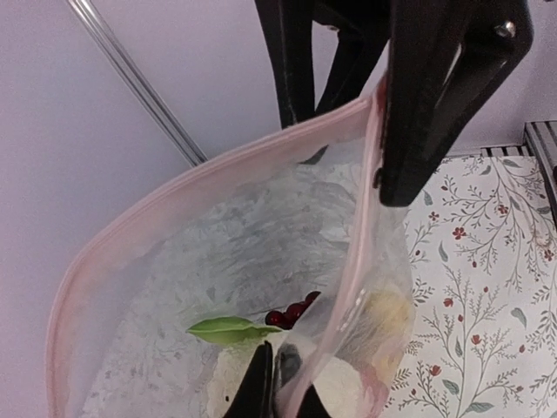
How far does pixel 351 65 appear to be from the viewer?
0.362 feet

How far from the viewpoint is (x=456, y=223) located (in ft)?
1.147

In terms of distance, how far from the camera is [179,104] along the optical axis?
611 millimetres

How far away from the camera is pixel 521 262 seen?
27.0 centimetres

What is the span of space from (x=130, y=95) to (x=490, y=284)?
727 millimetres

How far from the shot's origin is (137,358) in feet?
1.428

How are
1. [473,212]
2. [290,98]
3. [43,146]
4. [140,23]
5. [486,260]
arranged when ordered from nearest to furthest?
[290,98] < [486,260] < [473,212] < [43,146] < [140,23]

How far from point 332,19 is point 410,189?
73 mm

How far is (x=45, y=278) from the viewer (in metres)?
0.405

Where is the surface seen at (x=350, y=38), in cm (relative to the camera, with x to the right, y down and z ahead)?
(3.2, -7.1, 11.1)

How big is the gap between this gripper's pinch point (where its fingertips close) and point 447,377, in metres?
0.265

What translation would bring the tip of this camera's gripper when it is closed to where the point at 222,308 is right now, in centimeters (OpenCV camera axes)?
(-8.3, 10.7, 34.0)

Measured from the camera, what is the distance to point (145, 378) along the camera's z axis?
39.9cm

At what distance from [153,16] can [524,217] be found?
26.98 inches

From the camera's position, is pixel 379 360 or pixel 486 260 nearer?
pixel 379 360

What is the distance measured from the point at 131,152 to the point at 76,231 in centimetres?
20.7

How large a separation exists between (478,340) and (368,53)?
0.310 m

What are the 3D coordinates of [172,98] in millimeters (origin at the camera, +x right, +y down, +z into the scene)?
(-228, -236, 603)

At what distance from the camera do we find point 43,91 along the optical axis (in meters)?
0.401

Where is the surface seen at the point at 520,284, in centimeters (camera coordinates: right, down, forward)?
(28.6, 9.2, 25.6)

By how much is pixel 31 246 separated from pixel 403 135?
0.561 metres

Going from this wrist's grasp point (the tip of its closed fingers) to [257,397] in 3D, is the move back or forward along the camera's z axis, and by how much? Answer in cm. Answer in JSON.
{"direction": "back", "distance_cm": 3.2}

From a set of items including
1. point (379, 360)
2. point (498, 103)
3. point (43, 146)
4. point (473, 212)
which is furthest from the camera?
point (43, 146)

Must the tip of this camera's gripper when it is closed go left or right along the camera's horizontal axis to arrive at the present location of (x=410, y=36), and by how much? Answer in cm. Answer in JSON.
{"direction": "right", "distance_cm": 2.7}

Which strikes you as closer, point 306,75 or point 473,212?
point 306,75

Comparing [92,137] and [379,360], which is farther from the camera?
[92,137]

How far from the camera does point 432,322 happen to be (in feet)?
0.943
